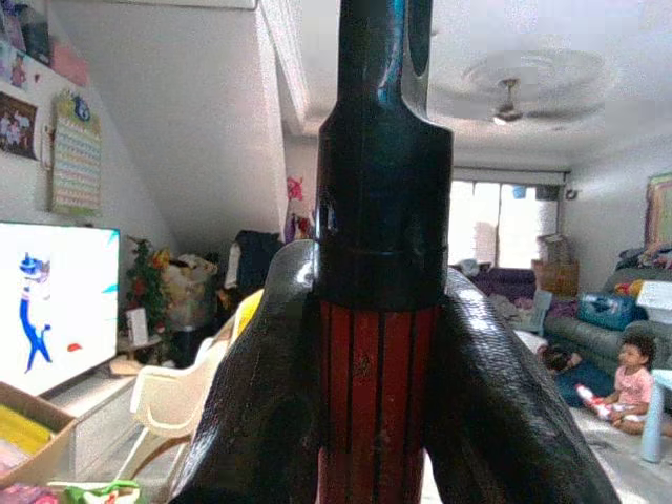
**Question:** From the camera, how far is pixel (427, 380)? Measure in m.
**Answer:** Approx. 0.069 m.

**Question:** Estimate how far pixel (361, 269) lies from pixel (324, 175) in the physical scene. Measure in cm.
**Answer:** Approx. 1.6 cm.

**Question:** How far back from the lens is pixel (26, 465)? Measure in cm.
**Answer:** Approx. 79.6 cm.

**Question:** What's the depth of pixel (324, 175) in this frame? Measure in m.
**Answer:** Approx. 0.066 m.

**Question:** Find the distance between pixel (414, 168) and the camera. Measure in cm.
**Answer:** Approx. 6.1 cm.

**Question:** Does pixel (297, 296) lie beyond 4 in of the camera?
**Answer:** No.

